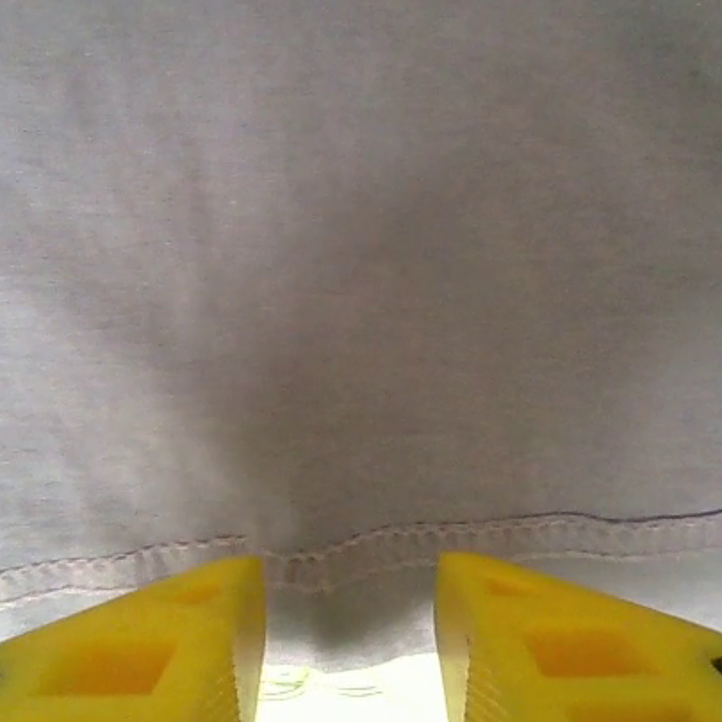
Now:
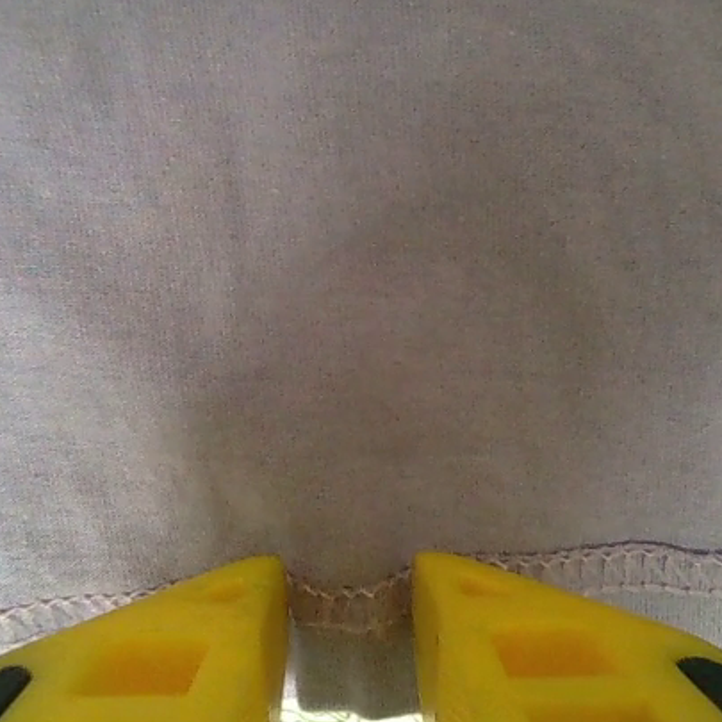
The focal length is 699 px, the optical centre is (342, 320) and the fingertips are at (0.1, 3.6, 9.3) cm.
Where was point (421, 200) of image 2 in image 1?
[362, 213]
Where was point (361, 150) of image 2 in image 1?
[306, 169]
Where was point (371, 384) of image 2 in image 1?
[321, 370]
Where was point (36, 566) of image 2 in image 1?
[27, 531]
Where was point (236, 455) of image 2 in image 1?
[204, 432]
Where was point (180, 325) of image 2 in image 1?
[153, 317]
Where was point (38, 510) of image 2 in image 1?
[30, 482]
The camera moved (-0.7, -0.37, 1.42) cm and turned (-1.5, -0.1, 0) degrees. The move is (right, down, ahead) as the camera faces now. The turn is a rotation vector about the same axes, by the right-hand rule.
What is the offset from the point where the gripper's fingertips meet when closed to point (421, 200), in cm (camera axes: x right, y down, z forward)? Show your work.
Same point in image 1: (362, 213)
Lens distortion: small
Without the rotation = (362, 213) rotated by (1.5, 0.1, 0) degrees = (363, 194)
Disparity in x = 363 - 421 = -58 px
Pixels from centre = 363 - 342 = 21 px
Depth = (focal length * move right - pixels from centre * move ahead) / disparity = (699 * (-0.7) - 21 * 1.42) / (-58) = (-489.3 - 29.82) / (-58) = -519.12 / (-58) = 9.0 cm
Right of the camera = (x - centre x) * depth / focal length = (421 - 342) * 9.0 / 699 = 1.0 cm
Down from the camera = (y - centre y) * depth / focal length = (200 - 320) * 9.0 / 699 = -1.5 cm
From the fingertips = (right, down, depth) - fingertips = (1.0, -1.5, 9.0) - (0.1, 3.6, 9.3) = (0.9, -5.1, -0.3) cm
If I closed now, would that point be between the fingertips? no
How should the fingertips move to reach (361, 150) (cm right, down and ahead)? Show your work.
Same point in image 1: (306, 169)
Lens distortion: small
Without the rotation = (306, 169) rotated by (1.5, 0.1, 0) degrees = (307, 150)
Disparity in x = 307 - 361 = -54 px
Pixels from centre = 307 - 342 = -35 px
Depth = (focal length * move right - pixels from centre * move ahead) / disparity = (699 * (-0.7) - (-35) * 1.42) / (-54) = (-489.3 - (-49.7)) / (-54) = -439.6 / (-54) = 8.1 cm
Right of the camera = (x - centre x) * depth / focal length = (361 - 342) * 8.1 / 699 = 0.2 cm
Down from the camera = (y - centre y) * depth / focal length = (150 - 320) * 8.1 / 699 = -2.0 cm
From the fingertips = (right, down, depth) - fingertips = (0.2, -2.0, 8.1) - (0.1, 3.6, 9.3) = (0.1, -5.6, -1.2) cm
If I closed now, would that point be between the fingertips? no
